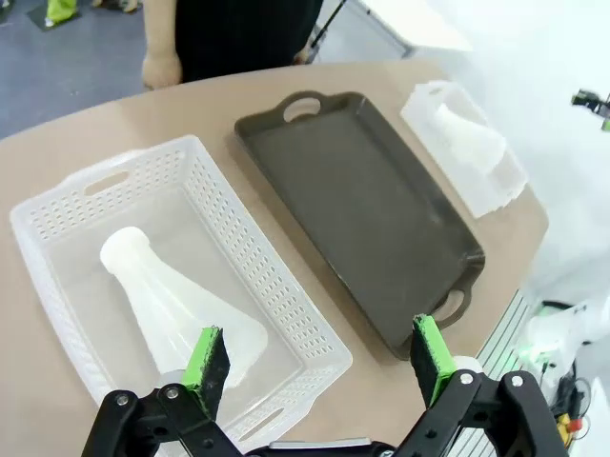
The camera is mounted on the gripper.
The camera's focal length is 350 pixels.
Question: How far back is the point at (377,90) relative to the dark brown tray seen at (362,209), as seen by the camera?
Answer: 17 centimeters

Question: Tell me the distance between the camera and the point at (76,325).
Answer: 28 centimeters

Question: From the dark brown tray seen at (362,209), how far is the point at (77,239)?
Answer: 38 centimeters

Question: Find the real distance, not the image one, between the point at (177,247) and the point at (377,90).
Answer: 53 centimeters

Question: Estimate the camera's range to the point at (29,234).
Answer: 25 centimeters

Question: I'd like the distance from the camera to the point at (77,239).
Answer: 32 centimeters

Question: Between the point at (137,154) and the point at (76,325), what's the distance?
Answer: 18 centimeters

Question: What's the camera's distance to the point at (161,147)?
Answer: 33 centimeters

